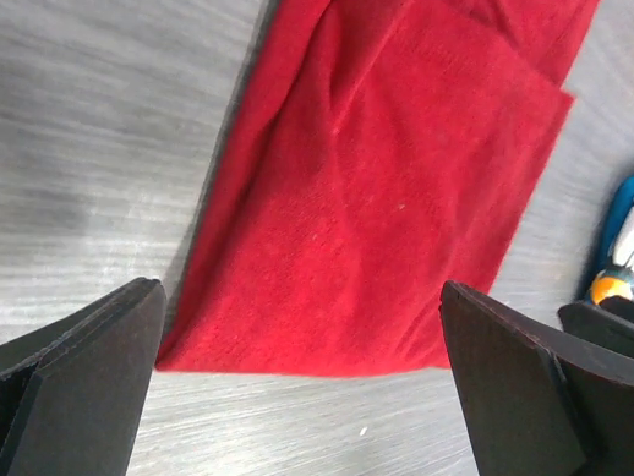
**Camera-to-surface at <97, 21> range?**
~14.4 cm

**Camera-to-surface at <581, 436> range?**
~7.5 cm

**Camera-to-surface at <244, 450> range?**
~26.2 cm

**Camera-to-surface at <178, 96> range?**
~16.9 cm

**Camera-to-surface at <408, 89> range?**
~21.9 cm

